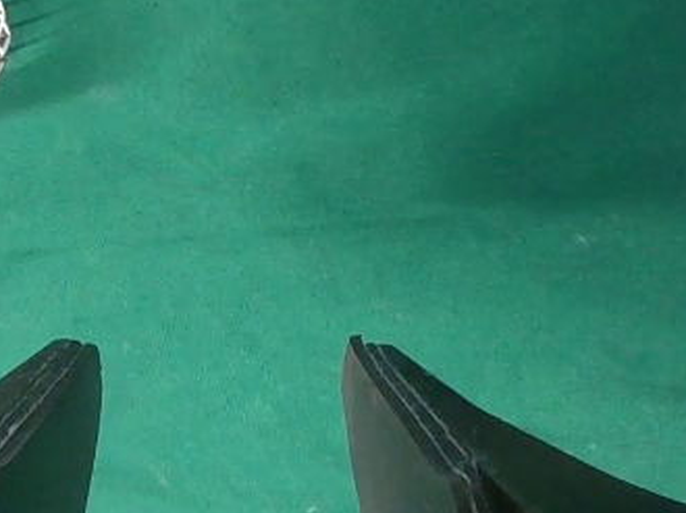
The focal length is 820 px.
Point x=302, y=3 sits 151 mm from the camera.
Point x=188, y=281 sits 208 mm from the camera.
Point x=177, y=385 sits 237 mm from the camera.
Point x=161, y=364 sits 233 mm from the camera.
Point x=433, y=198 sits 168 mm from the camera.
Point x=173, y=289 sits 212 mm from the camera.
